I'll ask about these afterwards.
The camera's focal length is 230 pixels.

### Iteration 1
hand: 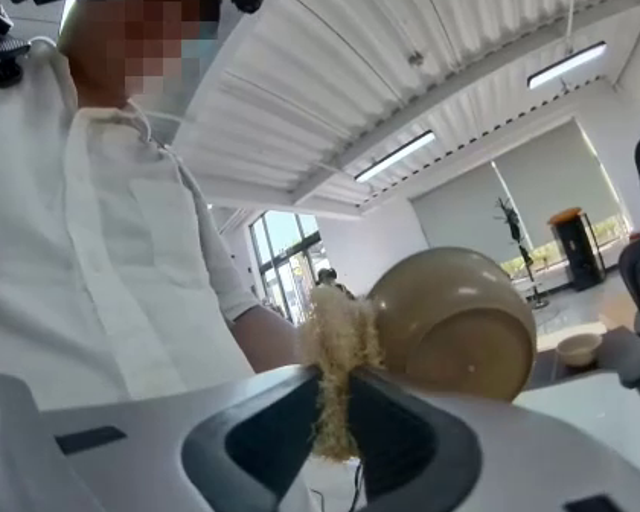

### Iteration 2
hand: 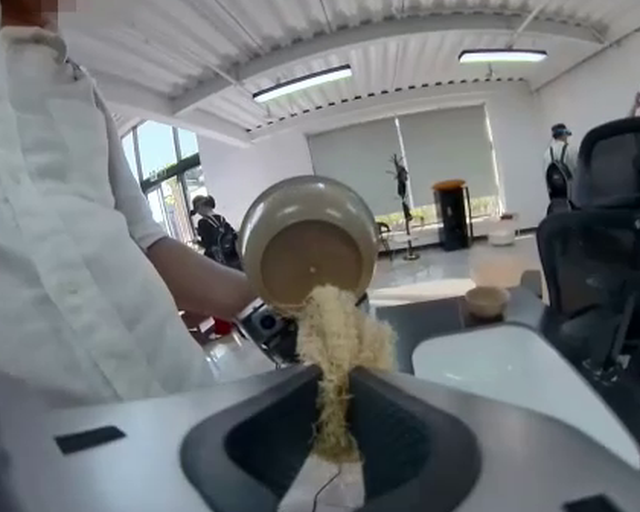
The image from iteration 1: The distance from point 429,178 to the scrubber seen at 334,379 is 14.7 feet.
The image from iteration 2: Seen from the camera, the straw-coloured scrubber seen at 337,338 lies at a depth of 0.4 feet.
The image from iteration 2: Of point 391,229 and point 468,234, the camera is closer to point 468,234.
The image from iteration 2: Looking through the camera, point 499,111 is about 9.7 feet away.
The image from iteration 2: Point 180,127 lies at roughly 9.1 feet from the camera.
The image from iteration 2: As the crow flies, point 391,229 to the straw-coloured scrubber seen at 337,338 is 13.7 feet.
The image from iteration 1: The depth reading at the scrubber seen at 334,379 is 0.3 feet.
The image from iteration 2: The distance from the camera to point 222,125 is 11.2 feet.
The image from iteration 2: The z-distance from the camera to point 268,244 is 0.4 feet.
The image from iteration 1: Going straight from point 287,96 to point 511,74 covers 8.8 feet.
